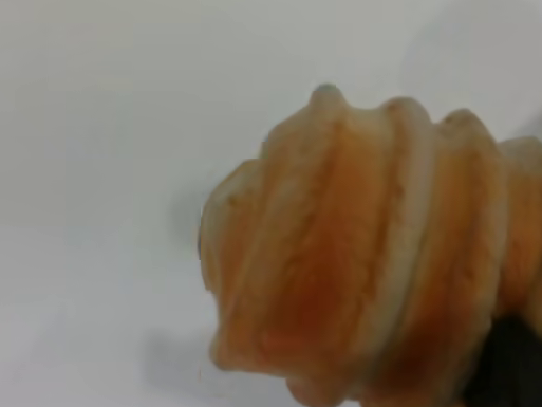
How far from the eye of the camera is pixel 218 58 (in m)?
0.310

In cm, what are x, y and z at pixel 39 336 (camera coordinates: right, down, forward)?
(-11.0, 6.4, 31.0)

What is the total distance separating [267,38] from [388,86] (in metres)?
0.061

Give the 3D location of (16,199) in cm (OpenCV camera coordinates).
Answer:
(-12.2, -0.2, 31.3)

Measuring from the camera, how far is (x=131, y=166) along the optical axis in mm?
311

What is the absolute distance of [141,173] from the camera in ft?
1.020

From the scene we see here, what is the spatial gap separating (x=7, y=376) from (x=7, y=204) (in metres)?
0.082

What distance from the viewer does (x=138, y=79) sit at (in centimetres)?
31.2

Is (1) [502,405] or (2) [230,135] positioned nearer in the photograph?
(1) [502,405]

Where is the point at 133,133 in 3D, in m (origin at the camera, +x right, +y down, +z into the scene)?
(-0.066, -0.033, 0.312)

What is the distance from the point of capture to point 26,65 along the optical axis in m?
0.315

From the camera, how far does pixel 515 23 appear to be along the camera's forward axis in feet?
0.994

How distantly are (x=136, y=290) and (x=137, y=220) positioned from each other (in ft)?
0.109

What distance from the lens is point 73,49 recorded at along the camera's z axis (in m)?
0.314

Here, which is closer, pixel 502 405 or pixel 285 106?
pixel 502 405

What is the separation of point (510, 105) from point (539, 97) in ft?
0.043

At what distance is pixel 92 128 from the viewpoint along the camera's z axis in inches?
12.31

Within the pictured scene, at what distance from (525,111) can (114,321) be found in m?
0.216

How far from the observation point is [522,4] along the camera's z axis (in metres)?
0.303
